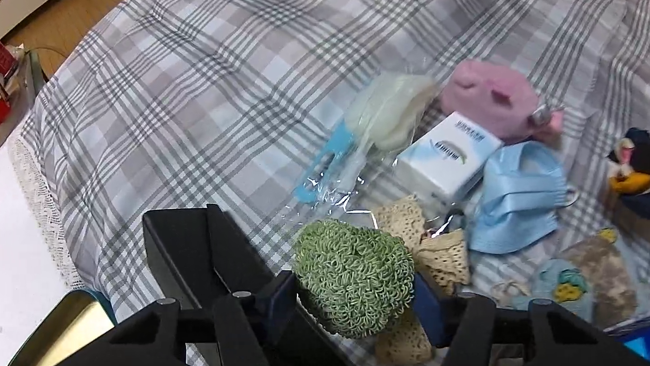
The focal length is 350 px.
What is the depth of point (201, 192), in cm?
26.1
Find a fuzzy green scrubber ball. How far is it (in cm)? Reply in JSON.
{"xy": [354, 273], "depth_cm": 13.2}
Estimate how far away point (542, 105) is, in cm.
23.7
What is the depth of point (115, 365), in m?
0.06
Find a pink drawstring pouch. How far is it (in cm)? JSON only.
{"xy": [497, 97], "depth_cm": 23.4}
